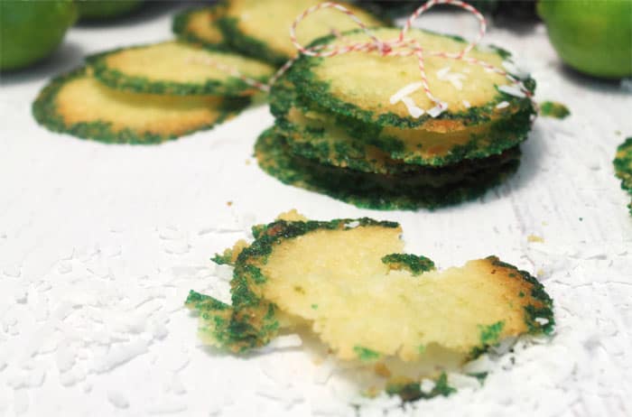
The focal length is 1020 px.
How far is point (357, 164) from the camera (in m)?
0.21
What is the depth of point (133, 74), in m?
0.24
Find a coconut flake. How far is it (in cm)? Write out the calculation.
Location: (120, 356)
Endpoints: (95, 368), (146, 343)
Size in the image = √((146 - 95)² + (368 - 343)²) = 57 px
Real size ≈ 1.0 cm
Depth = focal length · real size / size in the image = 1020 · 1.0 / 57 = 17.9 cm
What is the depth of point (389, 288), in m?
0.18
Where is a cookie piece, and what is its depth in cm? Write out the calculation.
Location: (374, 294)
Endpoints: (192, 294), (553, 316)
Size in the image = √((553 - 192)² + (316 - 294)²) = 362 px
Real size ≈ 6.4 cm
Depth = focal length · real size / size in the image = 1020 · 6.4 / 362 = 18.0 cm
